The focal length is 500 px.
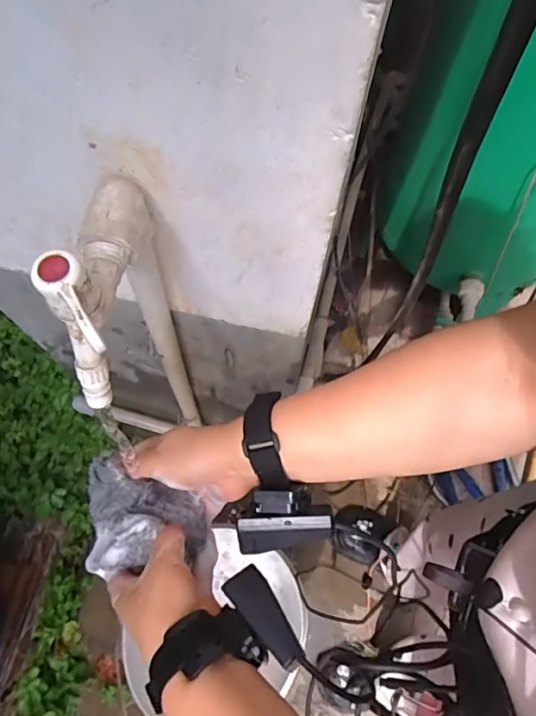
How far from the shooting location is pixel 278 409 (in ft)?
1.21

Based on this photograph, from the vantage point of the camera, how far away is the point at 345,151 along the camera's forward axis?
25.8cm

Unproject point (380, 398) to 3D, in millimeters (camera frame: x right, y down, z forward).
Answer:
(73, 26, 323)

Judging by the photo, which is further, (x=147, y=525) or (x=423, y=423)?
(x=147, y=525)

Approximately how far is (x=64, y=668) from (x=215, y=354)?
0.93 meters

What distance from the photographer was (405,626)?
113.0 cm

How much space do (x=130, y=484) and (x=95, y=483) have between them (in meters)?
0.03

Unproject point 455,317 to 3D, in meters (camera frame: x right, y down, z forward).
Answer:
(0.475, -0.104, 1.268)

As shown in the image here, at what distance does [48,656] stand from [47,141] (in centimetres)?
114.5

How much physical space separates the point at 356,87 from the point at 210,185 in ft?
0.38

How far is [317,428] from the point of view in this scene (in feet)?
1.13

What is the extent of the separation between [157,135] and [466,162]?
168 millimetres

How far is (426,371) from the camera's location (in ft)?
1.02

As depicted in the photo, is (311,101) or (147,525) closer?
(311,101)

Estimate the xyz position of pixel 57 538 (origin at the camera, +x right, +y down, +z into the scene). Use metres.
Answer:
(-0.497, 0.426, 1.181)

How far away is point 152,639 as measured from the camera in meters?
0.33

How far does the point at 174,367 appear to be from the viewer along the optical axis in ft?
1.97

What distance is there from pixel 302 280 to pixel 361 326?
90.6cm

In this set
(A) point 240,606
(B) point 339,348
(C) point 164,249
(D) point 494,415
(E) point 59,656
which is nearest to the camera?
(D) point 494,415

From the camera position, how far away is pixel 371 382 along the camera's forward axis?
0.34 m

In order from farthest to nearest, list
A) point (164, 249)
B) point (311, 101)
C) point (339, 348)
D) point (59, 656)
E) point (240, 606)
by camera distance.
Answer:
point (339, 348)
point (59, 656)
point (164, 249)
point (240, 606)
point (311, 101)

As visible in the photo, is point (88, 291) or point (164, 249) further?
point (164, 249)

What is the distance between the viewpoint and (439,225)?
0.31 meters
